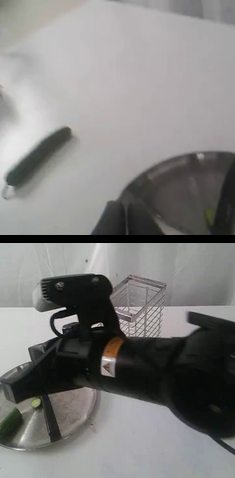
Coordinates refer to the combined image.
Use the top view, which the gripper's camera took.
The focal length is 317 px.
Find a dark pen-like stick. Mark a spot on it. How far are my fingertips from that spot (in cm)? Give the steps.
Where the fingertips would meet: at (118, 226), depth ~ 12.0 cm
Dark pen-like stick: at (38, 161), depth ~ 54.5 cm
Ahead = object depth - fingertip depth = 54.5 - 12.0 = 42.5 cm
Right of the fingertips ~ -13.8 cm
Down from the fingertips ~ 0.2 cm
Straight-line distance = sqrt(ahead**2 + right**2 + down**2) = sqrt(42.5**2 + (-13.8)**2 + 0.2**2) = 44.7 cm
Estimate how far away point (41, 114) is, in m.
0.660
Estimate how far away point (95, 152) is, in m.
0.532
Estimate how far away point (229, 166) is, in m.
0.429
